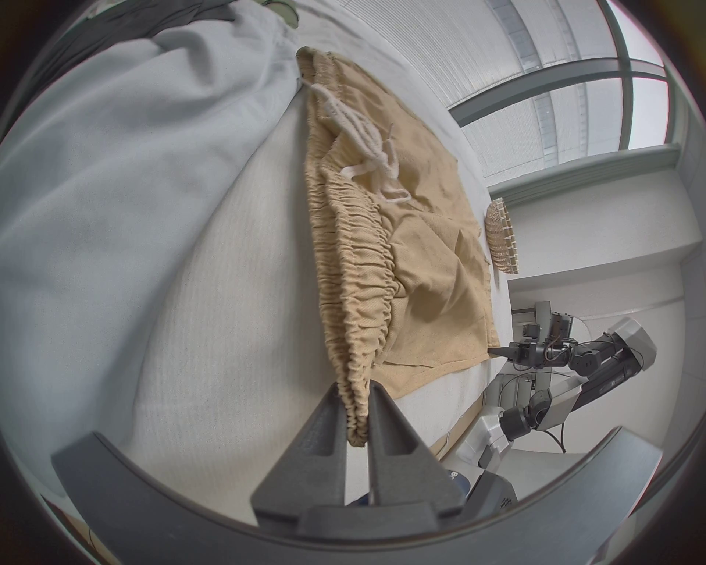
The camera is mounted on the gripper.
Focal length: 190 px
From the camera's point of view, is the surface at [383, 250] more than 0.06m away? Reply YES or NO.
YES
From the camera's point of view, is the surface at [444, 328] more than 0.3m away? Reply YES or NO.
NO
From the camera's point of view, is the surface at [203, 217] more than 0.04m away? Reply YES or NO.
YES
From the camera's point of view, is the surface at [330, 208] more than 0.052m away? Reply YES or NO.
YES
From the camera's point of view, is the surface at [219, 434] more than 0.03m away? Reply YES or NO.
YES
